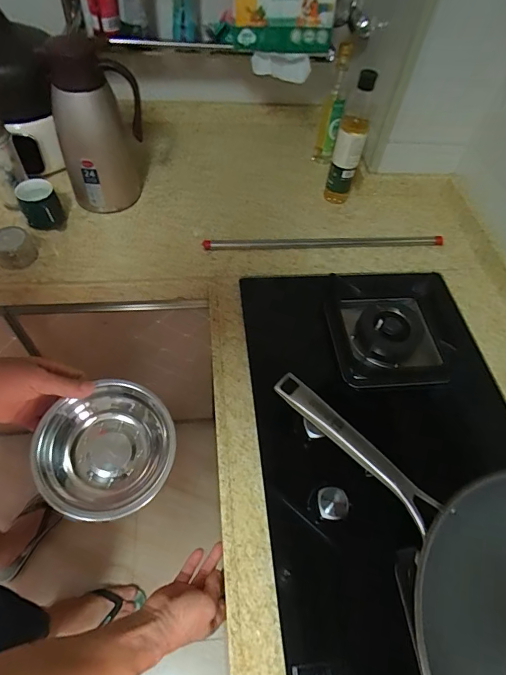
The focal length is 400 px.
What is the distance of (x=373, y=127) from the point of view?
2.871 feet

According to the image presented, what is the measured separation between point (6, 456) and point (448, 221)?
1.478 metres

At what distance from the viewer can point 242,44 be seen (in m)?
0.830

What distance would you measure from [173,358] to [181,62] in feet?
2.364

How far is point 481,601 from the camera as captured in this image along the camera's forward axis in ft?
1.529

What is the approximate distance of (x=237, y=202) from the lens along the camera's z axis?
0.924 meters

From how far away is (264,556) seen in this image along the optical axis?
0.512 metres

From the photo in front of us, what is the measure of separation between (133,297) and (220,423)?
0.313m

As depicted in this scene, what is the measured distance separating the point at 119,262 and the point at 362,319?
0.480 metres

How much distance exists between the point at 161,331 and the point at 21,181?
41.1 centimetres

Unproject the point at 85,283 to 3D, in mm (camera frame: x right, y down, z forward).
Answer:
(-314, -102, 748)

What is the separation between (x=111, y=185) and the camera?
2.676ft

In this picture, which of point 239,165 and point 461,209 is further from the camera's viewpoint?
point 239,165

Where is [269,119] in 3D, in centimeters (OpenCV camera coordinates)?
(4.5, -61.0, 111.6)

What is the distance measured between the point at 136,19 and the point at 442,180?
775mm

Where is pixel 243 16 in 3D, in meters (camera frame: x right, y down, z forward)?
(-0.019, -0.648, 0.805)

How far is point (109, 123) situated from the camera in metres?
0.751

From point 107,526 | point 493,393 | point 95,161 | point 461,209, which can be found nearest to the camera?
point 493,393

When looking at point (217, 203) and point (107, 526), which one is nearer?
point (217, 203)

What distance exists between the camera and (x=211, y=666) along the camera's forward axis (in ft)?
3.440

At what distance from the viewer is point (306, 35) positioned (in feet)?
2.653

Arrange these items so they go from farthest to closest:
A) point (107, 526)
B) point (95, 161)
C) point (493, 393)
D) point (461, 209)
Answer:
1. point (107, 526)
2. point (461, 209)
3. point (95, 161)
4. point (493, 393)

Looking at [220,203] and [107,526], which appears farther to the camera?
[107,526]
